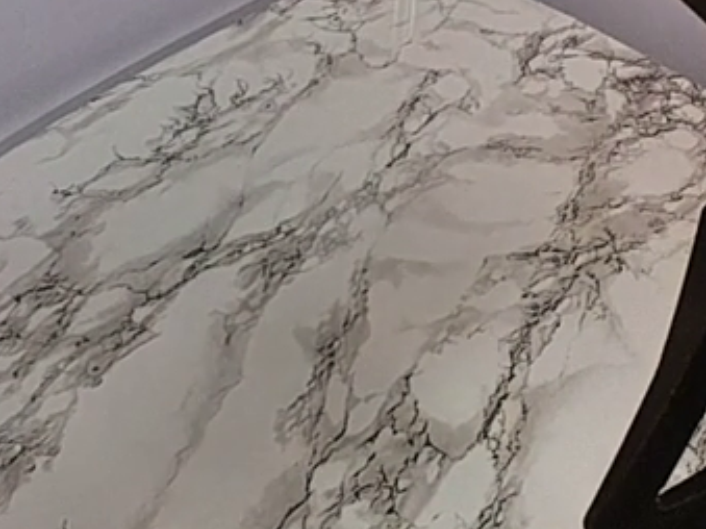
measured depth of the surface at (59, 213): 0.447 m.
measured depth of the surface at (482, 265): 0.422 m.
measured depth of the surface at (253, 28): 0.591 m.
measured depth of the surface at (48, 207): 0.452 m.
